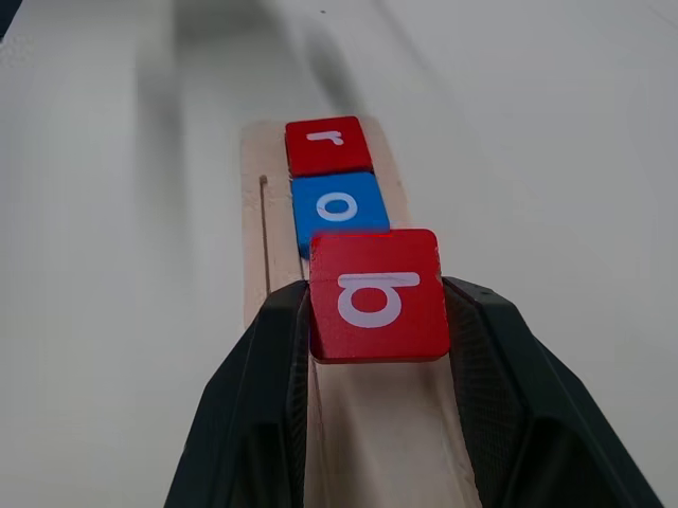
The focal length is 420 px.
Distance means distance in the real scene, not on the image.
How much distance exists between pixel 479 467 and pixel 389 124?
5.74 inches

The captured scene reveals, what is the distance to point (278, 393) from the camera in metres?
0.06

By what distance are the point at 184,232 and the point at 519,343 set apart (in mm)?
122

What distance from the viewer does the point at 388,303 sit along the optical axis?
97 mm

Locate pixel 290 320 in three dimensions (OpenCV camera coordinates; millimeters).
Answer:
(-8, 12, 77)

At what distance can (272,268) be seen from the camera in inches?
5.44

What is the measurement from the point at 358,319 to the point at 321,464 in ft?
0.13

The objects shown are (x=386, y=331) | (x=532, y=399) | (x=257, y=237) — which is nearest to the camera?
(x=532, y=399)

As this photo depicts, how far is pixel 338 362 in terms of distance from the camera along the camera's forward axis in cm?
9.4

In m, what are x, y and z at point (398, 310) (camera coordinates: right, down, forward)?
(0.015, 0.013, 0.096)

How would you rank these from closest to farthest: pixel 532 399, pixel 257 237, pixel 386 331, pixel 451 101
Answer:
pixel 532 399, pixel 386 331, pixel 257 237, pixel 451 101

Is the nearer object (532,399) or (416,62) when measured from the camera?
(532,399)

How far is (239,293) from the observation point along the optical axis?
0.456 ft

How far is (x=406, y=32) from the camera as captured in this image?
0.23 meters

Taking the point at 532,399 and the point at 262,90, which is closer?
the point at 532,399

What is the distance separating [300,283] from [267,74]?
14.5 centimetres

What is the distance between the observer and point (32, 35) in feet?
0.73

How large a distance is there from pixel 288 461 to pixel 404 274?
0.05 metres

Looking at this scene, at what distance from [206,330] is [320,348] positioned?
5.5cm

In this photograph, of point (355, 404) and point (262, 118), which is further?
point (262, 118)

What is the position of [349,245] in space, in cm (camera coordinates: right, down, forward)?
(0.4, -0.2, 10.5)

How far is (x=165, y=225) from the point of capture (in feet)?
0.51

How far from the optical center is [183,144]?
0.18 metres
